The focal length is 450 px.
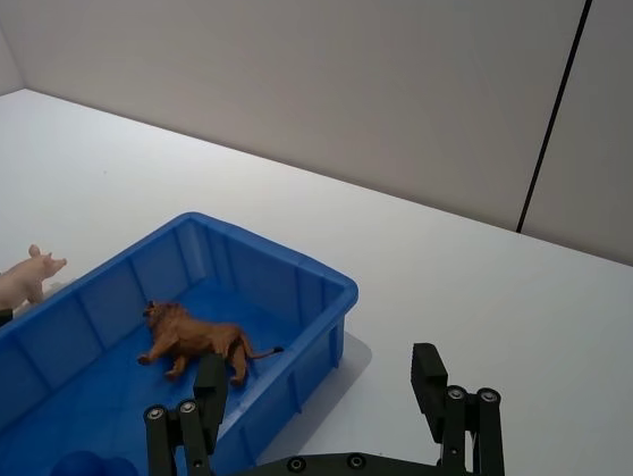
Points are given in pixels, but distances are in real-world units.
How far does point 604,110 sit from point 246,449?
385 millimetres

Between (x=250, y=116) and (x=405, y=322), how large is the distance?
1.203 feet

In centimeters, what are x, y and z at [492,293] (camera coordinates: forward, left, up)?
(40.4, -15.9, -5.0)

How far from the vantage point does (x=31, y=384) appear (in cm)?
30.7

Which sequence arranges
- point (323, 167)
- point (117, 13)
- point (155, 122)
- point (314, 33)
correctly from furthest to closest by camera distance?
point (155, 122) > point (117, 13) > point (323, 167) > point (314, 33)

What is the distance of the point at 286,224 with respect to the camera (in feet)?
1.642

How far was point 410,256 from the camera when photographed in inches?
17.64

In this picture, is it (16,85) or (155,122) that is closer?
(155,122)

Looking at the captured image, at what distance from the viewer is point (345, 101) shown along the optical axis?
1.688 feet

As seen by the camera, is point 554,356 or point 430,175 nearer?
point 554,356

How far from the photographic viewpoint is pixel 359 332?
37.4 cm

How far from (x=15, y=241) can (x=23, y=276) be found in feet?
0.503

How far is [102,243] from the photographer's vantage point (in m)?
0.486

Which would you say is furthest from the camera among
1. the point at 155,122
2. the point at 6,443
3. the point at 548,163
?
the point at 155,122

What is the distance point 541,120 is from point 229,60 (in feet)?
1.237

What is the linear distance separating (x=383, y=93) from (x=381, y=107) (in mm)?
15

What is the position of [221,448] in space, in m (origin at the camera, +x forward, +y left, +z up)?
(0.232, 0.050, -0.111)

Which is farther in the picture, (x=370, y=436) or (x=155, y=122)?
(x=155, y=122)

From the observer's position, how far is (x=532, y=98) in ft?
1.330

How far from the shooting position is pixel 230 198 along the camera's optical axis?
21.45 inches

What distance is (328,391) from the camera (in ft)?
1.078

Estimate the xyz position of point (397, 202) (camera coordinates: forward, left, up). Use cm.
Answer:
(51.9, -9.3, 4.0)

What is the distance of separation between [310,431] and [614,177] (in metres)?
0.342
